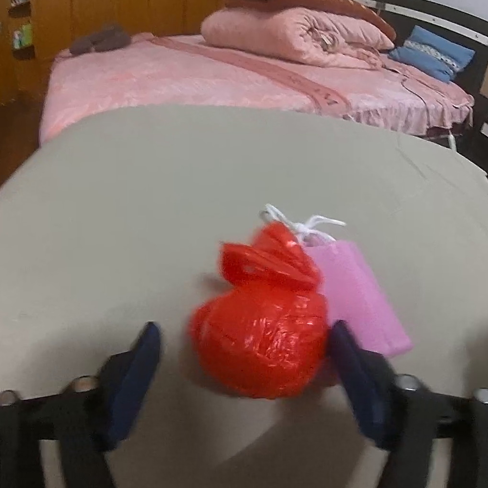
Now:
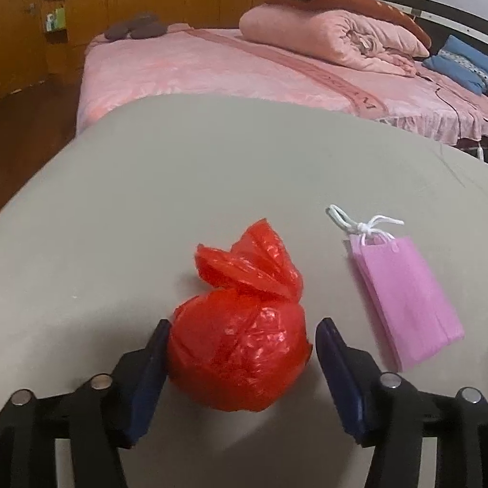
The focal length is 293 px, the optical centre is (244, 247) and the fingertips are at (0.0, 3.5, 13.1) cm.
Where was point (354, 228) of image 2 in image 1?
[293, 229]
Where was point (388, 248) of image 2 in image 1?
[328, 250]
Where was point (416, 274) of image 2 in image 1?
[358, 278]
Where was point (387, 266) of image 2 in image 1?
[329, 269]
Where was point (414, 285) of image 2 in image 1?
[357, 290]
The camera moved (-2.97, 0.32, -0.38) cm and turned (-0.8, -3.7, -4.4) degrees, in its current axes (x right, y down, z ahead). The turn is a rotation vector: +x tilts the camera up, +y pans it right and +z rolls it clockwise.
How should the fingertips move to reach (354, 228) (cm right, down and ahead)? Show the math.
Match in image 1: (293, 229)
Lens distortion: too large to triangulate
Depth ~ 19.1 cm
Right of the camera ~ 7.5 cm
Down from the camera ~ -1.3 cm
Offset = (right, down, depth) - fingertips = (7.5, -1.3, 19.1) - (0.0, 3.5, 13.1) = (7.5, -4.8, 6.0) cm
Between the fingers? no
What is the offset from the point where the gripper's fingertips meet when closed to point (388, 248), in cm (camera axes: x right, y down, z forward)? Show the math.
Match in image 1: (328, 250)
Lens distortion: too large to triangulate
Depth ~ 15.7 cm
Right of the camera ~ 8.4 cm
Down from the camera ~ 0.0 cm
Offset = (right, down, depth) - fingertips = (8.4, 0.0, 15.7) - (0.0, 3.5, 13.1) = (8.4, -3.5, 2.6) cm
Between the fingers? no
